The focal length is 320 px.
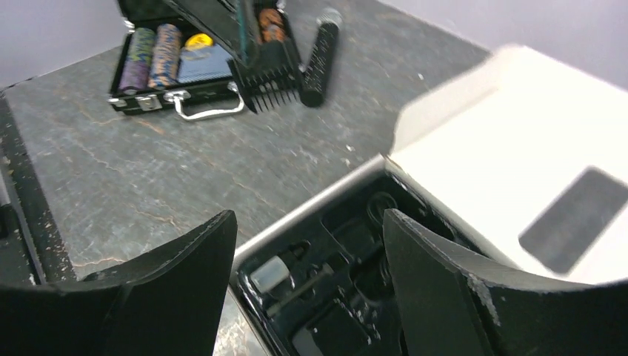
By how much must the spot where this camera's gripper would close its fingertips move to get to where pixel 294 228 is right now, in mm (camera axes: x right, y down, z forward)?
(-16, 30, 158)

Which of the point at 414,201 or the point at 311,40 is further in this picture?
the point at 311,40

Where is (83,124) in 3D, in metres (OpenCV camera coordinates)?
(-0.354, -0.084, 0.489)

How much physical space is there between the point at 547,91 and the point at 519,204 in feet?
0.57

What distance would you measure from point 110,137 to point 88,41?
0.32 metres

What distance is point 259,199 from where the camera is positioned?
39.5cm

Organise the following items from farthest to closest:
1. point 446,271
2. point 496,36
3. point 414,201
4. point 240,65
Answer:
point 496,36 → point 414,201 → point 240,65 → point 446,271

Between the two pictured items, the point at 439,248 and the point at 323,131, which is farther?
the point at 323,131

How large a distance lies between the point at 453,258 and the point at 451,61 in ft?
1.81

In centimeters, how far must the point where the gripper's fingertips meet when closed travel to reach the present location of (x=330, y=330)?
15.7

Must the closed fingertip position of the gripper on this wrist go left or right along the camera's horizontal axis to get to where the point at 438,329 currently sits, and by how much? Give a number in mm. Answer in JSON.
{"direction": "right", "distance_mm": 35}

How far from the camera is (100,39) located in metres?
0.64

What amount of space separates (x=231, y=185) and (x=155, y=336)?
34.6 centimetres

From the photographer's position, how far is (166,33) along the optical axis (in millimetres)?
554

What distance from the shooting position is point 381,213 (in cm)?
35.3

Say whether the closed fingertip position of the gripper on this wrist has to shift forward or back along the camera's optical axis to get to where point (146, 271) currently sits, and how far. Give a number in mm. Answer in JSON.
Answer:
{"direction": "back", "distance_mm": 72}

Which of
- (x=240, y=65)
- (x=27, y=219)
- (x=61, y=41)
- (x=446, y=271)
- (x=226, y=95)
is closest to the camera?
(x=446, y=271)

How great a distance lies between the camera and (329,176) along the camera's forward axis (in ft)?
1.35

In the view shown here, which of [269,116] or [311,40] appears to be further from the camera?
[311,40]

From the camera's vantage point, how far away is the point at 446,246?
0.316 ft

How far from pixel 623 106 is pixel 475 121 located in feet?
0.48

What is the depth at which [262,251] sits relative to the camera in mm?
295

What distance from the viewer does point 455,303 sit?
0.07 meters

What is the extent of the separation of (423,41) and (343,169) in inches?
13.38

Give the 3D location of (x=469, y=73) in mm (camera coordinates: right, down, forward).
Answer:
(179, -120, 362)

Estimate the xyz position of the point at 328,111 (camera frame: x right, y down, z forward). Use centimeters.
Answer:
(2.4, -10.3, 48.6)

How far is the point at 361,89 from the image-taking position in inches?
20.31
